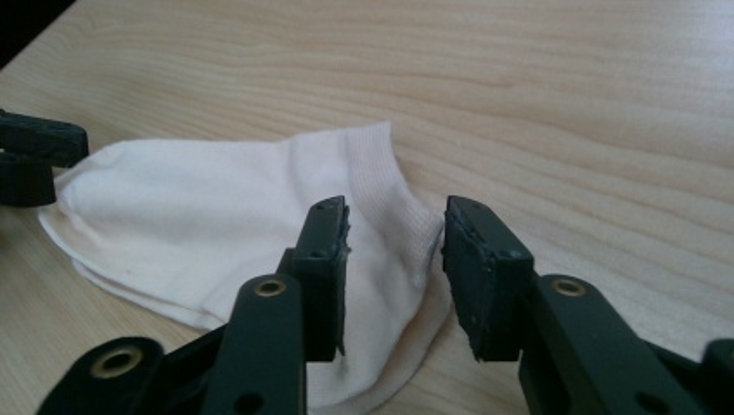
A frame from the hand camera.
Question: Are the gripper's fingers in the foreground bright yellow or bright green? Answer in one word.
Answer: Neither

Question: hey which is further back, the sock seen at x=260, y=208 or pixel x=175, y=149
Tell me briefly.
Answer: It would be pixel x=175, y=149.

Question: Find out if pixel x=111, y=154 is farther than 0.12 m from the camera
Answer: Yep

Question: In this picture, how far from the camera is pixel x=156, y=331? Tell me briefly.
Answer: Around 0.147 m.

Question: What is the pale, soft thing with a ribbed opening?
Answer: It is a sock, lying on top of another one.

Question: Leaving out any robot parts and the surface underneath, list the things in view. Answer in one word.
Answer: Socks

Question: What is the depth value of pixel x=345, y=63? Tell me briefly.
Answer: About 0.195 m.

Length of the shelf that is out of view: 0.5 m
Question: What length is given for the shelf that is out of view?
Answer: 0.5 m

